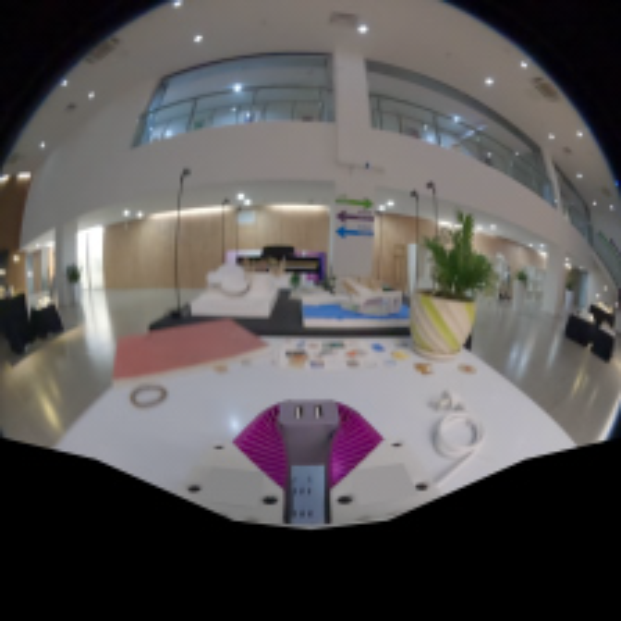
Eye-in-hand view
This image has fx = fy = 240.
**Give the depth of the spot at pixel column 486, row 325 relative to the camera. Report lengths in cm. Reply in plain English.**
The camera is separated from the spot at pixel column 486, row 325 by 362.3cm.

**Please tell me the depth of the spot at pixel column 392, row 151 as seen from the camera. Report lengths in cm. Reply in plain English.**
Measured from the camera, the spot at pixel column 392, row 151 is 324.6cm away.

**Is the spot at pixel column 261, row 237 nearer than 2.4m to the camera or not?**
no

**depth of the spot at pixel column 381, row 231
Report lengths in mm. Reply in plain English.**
Along the camera's viewing axis, the spot at pixel column 381, row 231 is 5413mm out.

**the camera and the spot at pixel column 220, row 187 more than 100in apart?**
yes

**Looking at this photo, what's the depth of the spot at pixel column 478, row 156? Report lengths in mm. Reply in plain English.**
The spot at pixel column 478, row 156 is at a depth of 3972mm.

